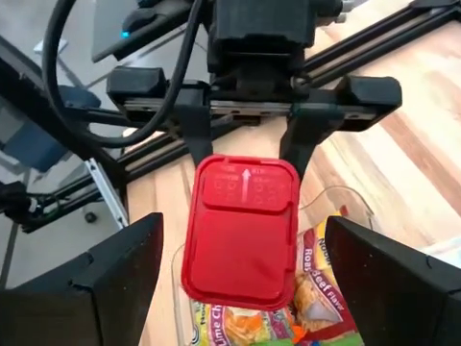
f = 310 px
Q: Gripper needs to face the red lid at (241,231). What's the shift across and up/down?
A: 0.0 cm left; 1.4 cm down
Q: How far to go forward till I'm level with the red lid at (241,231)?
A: approx. 2.0 cm
